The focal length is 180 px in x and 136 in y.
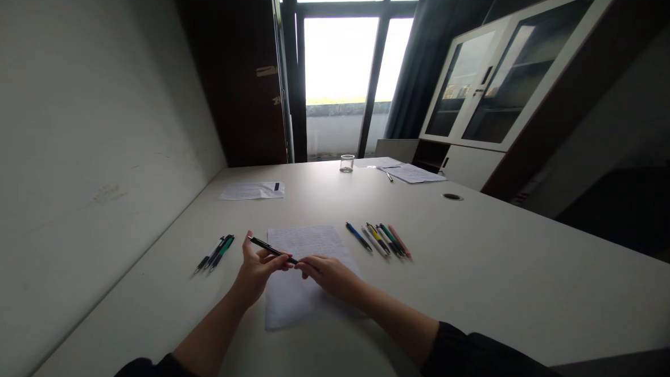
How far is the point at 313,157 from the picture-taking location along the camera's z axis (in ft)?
11.145

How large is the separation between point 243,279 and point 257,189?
57.5 centimetres

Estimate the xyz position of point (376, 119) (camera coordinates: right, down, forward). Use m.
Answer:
(0.494, -1.165, 2.439)

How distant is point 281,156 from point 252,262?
3.988 ft

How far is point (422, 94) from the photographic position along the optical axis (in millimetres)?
1993

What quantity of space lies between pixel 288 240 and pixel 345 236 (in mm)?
163

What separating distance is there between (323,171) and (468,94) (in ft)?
4.619

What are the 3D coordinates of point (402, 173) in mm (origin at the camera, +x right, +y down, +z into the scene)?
(338, -103, 1034)

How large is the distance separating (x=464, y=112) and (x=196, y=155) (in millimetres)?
2013

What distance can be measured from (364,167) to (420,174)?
28.5 centimetres

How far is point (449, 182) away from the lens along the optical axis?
935 millimetres

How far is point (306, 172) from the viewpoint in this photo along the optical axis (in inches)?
42.65

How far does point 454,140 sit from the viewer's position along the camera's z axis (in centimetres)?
183.8

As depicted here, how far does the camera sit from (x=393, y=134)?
2286mm

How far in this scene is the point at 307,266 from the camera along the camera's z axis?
350 millimetres

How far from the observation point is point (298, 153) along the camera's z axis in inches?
84.11

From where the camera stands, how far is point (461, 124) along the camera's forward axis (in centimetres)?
176.5

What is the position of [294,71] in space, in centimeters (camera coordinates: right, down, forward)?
(-38.0, -143.6, 158.4)
